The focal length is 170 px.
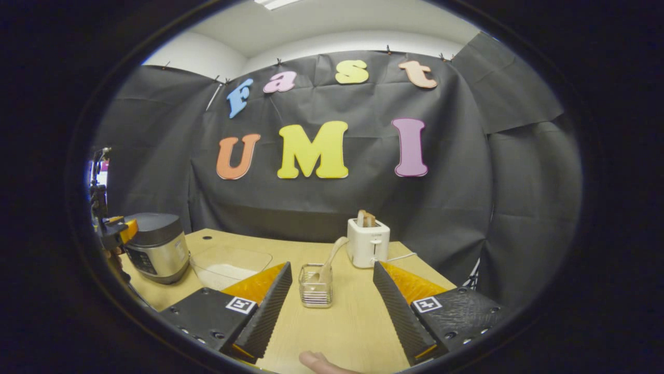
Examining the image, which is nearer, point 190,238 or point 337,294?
point 337,294

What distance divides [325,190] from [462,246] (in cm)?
74.7

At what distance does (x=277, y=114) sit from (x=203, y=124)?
0.70 metres

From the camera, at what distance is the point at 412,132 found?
65.6 centimetres

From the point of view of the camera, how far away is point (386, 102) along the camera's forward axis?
0.66 m

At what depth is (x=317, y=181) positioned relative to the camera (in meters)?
0.77

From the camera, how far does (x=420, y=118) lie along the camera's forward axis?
63.5 cm

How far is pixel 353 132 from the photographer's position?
0.72 metres

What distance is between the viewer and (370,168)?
0.71 m

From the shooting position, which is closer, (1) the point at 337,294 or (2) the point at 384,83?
(1) the point at 337,294

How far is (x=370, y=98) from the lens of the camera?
0.68 meters

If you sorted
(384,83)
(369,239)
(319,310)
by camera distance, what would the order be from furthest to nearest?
(384,83) > (369,239) > (319,310)

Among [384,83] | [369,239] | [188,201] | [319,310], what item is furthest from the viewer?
[188,201]

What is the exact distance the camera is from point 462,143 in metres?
0.59

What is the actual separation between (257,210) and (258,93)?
84.6 cm

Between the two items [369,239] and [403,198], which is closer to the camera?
[369,239]

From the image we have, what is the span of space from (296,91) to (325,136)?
40.0cm

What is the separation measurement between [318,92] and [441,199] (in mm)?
864

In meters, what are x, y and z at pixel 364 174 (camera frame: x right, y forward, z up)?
(0.151, 0.720, 0.140)

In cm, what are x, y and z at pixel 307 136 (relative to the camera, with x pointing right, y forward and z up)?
(-10.6, 76.1, 36.1)

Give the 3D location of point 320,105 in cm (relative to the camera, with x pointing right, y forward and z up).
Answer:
(-4.7, 73.6, 55.9)

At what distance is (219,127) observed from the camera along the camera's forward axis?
2.906ft

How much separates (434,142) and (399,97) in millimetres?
304
